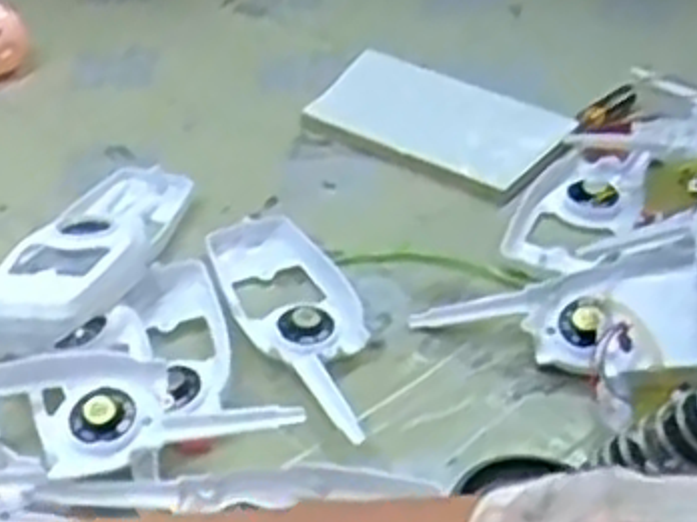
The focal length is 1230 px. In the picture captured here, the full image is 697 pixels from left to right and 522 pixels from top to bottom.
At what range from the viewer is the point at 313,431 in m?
0.554

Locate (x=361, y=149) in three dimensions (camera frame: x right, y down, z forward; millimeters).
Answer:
(7, -68, 747)

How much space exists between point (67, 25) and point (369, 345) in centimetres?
41.2

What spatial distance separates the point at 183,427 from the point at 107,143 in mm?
301

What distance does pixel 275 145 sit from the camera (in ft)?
2.488

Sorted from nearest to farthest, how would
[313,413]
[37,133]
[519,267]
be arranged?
[313,413] < [519,267] < [37,133]

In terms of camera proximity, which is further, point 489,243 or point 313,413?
point 489,243

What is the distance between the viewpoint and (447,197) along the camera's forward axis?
2.300 ft

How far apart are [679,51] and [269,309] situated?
1.659 feet

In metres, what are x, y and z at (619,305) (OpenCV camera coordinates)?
(0.128, 0.021, 0.586)

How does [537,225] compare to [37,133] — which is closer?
[537,225]

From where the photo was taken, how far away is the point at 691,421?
43.3cm

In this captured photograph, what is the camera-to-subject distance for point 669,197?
26.46 inches

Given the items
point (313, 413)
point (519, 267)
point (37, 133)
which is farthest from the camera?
point (37, 133)

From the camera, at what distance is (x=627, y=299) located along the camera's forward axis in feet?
1.942

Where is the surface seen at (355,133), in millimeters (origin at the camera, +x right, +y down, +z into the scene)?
(4, -78, 754)

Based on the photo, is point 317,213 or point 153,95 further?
point 153,95

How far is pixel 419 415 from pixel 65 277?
175 mm

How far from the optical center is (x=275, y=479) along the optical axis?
1.671ft

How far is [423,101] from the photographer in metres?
0.782

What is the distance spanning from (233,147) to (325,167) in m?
0.063

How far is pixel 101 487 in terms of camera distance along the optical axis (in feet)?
1.647

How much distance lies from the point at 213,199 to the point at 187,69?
0.514 ft
